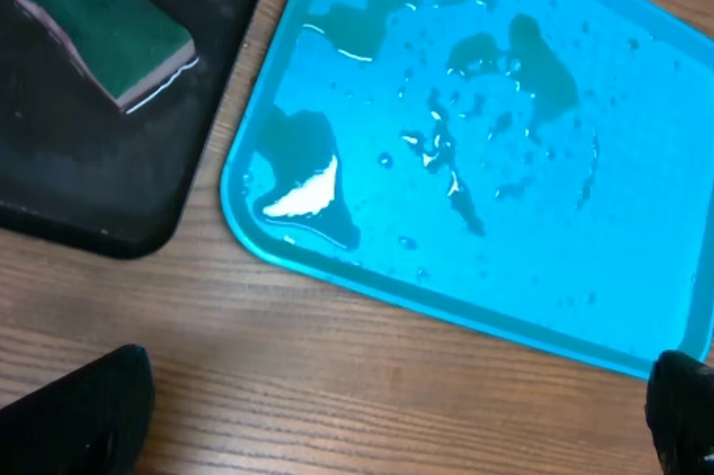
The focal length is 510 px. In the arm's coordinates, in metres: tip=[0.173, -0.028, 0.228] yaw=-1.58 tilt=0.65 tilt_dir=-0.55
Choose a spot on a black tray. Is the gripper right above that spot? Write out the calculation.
Black tray: at (24, 155)
Where the gripper would land: (257, 279)
Gap right in the image: about -0.127 m
Gap up in the image: about 0.068 m
Image right, in the arm's axes = (cos(yaw), sin(yaw)) = (cos(-1.58), sin(-1.58)) = (-0.009, -1.000)
Image up, in the arm's axes = (-sin(yaw), cos(yaw)) = (1.000, -0.009)
Move = gap right * image right + gap up * image up = -0.127 * (-0.009, -1.000) + 0.068 * (1.000, -0.009) = (0.069, 0.126) m
Goal = tip + move = (0.173, -0.028) + (0.069, 0.126) = (0.242, 0.098) m
Length of the move = sqrt(0.069^2 + 0.126^2) = 0.144 m
Lined up (within 0.02 m)? 0.144 >= 0.02, so no
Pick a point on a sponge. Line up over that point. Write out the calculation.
Sponge: at (127, 46)
Where the gripper would land: (257, 279)
Gap right in the image: about -0.076 m
Gap up in the image: about 0.128 m
Image right, in the arm's axes = (cos(yaw), sin(yaw)) = (cos(-1.58), sin(-1.58)) = (-0.009, -1.000)
Image up, in the arm's axes = (-sin(yaw), cos(yaw)) = (1.000, -0.009)
Move = gap right * image right + gap up * image up = -0.076 * (-0.009, -1.000) + 0.128 * (1.000, -0.009) = (0.129, 0.075) m
Goal = tip + move = (0.173, -0.028) + (0.129, 0.075) = (0.302, 0.047) m
Length of the move = sqrt(0.129^2 + 0.075^2) = 0.149 m
Lined up before the move (within 0.02 m)? 0.149 >= 0.02, so no
